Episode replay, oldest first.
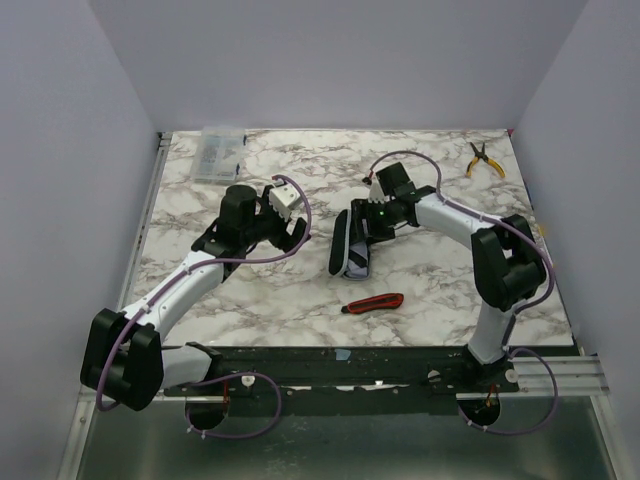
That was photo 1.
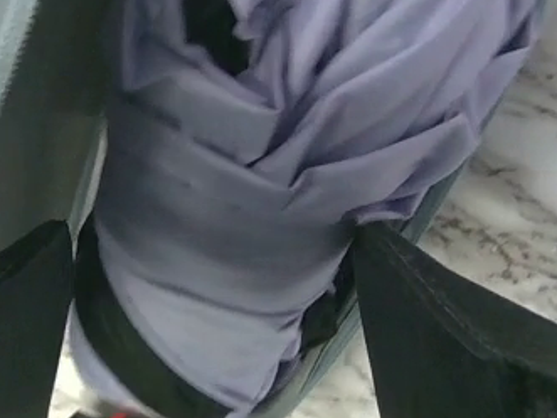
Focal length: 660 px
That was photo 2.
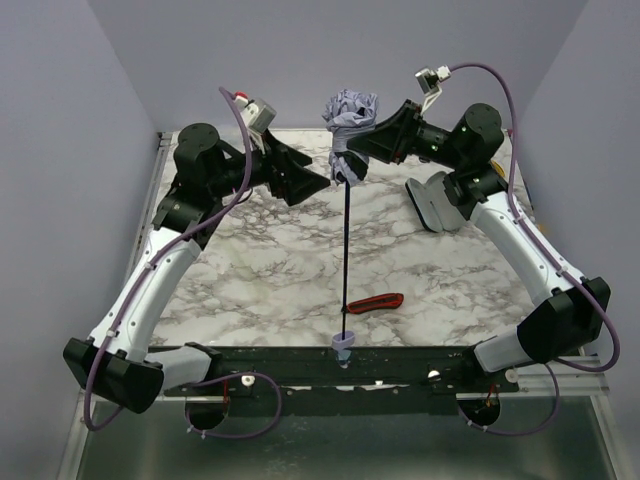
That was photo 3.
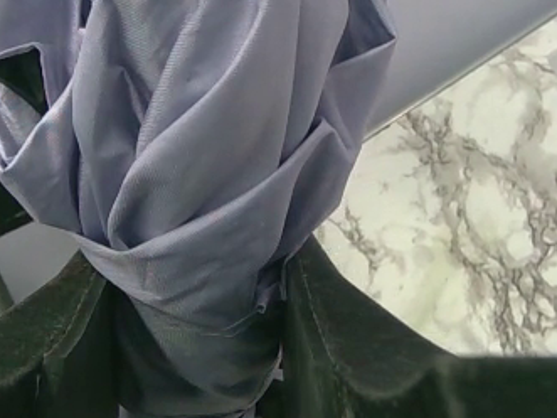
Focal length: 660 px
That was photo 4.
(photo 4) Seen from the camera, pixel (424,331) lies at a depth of 61cm.
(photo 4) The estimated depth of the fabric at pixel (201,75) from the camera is 9cm.
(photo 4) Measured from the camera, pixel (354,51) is 11cm away.
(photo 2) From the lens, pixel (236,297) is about 15cm away.
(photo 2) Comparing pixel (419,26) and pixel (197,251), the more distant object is pixel (197,251).
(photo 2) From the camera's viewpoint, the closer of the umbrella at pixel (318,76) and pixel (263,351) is the umbrella at pixel (318,76).
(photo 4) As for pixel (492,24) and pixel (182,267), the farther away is pixel (492,24).
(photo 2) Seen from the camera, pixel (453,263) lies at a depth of 18cm.
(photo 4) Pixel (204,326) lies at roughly 9cm from the camera.
